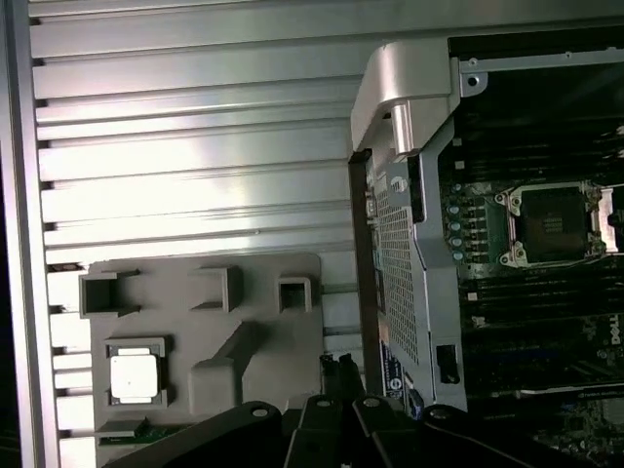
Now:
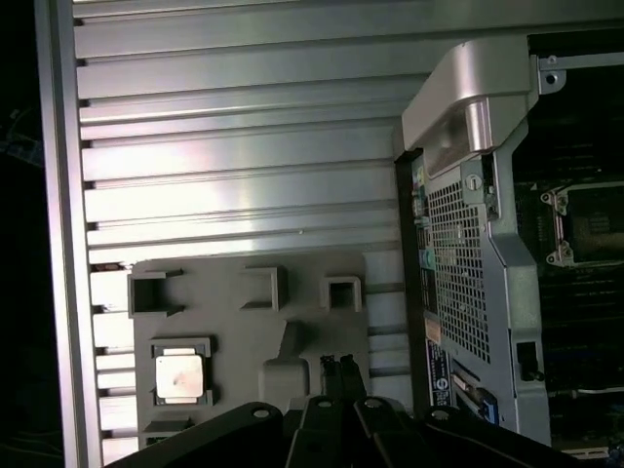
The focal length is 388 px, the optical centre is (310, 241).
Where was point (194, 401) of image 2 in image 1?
[149, 400]
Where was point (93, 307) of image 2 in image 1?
[50, 307]
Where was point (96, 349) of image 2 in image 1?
[53, 349]
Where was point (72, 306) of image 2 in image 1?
[29, 306]
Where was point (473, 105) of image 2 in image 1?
[397, 107]
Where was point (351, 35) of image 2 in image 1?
[307, 35]
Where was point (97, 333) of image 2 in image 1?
[55, 333]
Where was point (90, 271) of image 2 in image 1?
[47, 271]
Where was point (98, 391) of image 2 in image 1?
[56, 391]
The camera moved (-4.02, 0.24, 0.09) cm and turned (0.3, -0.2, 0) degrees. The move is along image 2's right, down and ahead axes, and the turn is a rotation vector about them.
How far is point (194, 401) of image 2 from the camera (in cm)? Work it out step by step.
Match in image 1: (149, 400)
Lens distortion: small
Without the rotation = (149, 400) rotated by (-0.3, 0.2, 0) degrees = (150, 402)
Parallax in x = 150 - 194 = -44 px
Pixels from centre = 150 - 310 = -160 px
Depth = (focal length × move right - pixels from centre × move ahead) / parallax = (388 × (-4.02) - (-160) × 0.09) / (-44) = (-1559.76 - (-14.4)) / (-44) = -1545.36 / (-44) = 35.1 cm
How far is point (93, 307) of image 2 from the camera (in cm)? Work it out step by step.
Match in image 1: (50, 307)
Lens distortion: small
Without the rotation = (50, 307) rotated by (-0.3, 0.2, 0) degrees = (52, 309)
Parallax in x = 52 - 93 = -41 px
Pixels from centre = 52 - 310 = -258 px
Depth = (focal length × move right - pixels from centre × move ahead) / parallax = (388 × (-4.02) - (-258) × 0.09) / (-41) = (-1559.76 - (-23.22)) / (-41) = -1536.54 / (-41) = 37.5 cm
